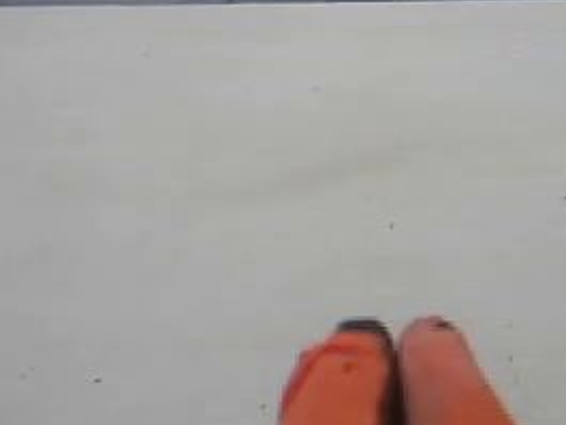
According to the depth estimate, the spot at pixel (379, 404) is 96 millimetres from the camera.
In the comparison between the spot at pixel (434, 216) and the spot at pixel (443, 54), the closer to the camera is the spot at pixel (434, 216).
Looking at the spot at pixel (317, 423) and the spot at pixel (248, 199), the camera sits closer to the spot at pixel (317, 423).
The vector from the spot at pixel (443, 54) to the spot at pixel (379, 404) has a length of 538 millimetres.
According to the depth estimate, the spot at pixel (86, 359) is 421 millimetres from the camera.
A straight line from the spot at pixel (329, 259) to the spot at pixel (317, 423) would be 367 millimetres long.
